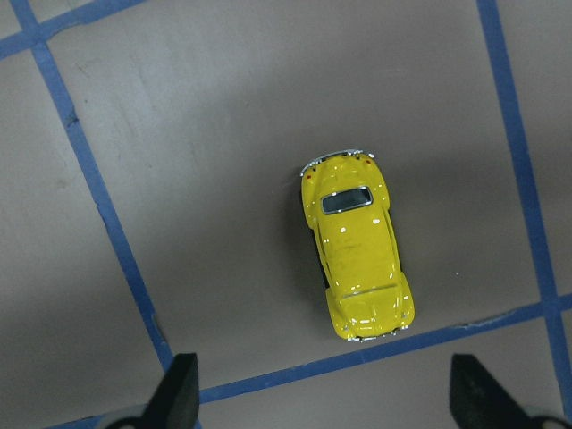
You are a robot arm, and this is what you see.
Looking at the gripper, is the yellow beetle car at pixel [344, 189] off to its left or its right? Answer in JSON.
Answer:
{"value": "right"}
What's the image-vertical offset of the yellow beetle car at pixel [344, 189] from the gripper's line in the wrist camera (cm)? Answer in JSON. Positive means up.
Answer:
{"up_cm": 6.4}
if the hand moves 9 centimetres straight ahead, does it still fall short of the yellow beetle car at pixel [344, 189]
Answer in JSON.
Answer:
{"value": false}
